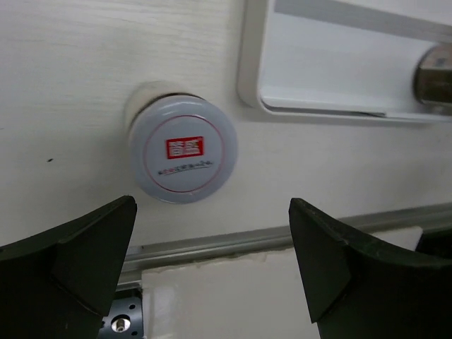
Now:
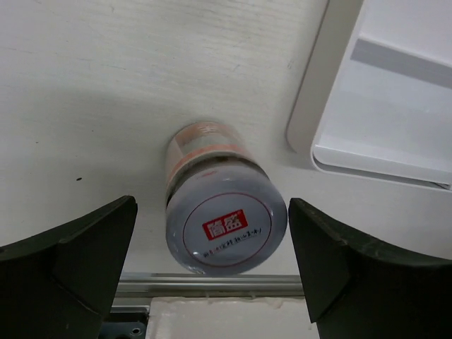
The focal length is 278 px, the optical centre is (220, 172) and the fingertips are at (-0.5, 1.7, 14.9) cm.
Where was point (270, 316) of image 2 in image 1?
[257, 271]
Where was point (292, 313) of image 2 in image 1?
[277, 264]
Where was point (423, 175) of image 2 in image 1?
[359, 109]
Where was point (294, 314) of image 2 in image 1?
[279, 265]
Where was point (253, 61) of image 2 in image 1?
[194, 25]
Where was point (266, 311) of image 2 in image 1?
[252, 266]
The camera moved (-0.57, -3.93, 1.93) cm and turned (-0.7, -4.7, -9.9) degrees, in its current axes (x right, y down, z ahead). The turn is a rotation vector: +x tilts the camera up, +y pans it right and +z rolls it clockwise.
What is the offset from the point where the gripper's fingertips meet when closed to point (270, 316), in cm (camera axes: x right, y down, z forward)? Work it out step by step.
In image 1: (257, 271)
Lens distortion: small
Without the rotation = (257, 271) rotated by (0.7, 4.7, 9.9) degrees = (263, 275)
Shift in y = 275 − 316 = -41 px
Pixels from centre = 275 − 172 = 103 px
Depth = (focal length × move down − pixels from centre × move ahead) ÷ shift = (278 × (-3.93) − 103 × 1.93) ÷ (-41) = (-1092.54 − 198.79) ÷ (-41) = -1291.33 ÷ (-41) = 31.5 cm
Right of the camera ≈ 5.7 cm
Down from the camera ≈ 16.5 cm
Offset = (right, down, depth) − fingertips = (5.7, 16.5, 31.5) − (-0.5, 1.7, 14.9) = (6.2, 14.8, 16.6) cm
Is that point where the fingertips would close? no
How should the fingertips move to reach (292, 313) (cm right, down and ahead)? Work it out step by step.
In image 1: (277, 264)
Lens distortion: small
Without the rotation = (277, 264) rotated by (0.7, 4.7, 9.9) degrees = (284, 272)
Shift in y = 272 − 313 = -41 px
Pixels from centre = 272 − 172 = 100 px
Depth = (focal length × move down − pixels from centre × move ahead) ÷ shift = (278 × (-3.93) − 100 × 1.93) ÷ (-41) = (-1092.54 − 193) ÷ (-41) = -1285.54 ÷ (-41) = 31.4 cm
Right of the camera ≈ 8.2 cm
Down from the camera ≈ 16.1 cm
Offset = (right, down, depth) − fingertips = (8.2, 16.1, 31.4) − (-0.5, 1.7, 14.9) = (8.7, 14.4, 16.5) cm
Is that point where the fingertips would close? no
